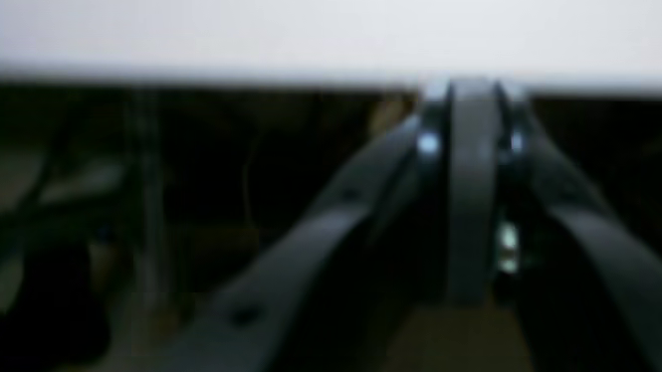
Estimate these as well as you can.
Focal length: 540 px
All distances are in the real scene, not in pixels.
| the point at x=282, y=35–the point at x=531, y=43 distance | 0.07 metres |
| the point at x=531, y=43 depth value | 0.14 metres |
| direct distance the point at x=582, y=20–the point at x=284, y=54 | 0.09 metres |
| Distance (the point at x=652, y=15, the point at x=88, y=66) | 0.17 metres |
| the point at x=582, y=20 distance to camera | 0.14 metres |
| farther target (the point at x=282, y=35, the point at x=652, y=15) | The point at x=282, y=35 |
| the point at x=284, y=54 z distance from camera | 0.17 metres |
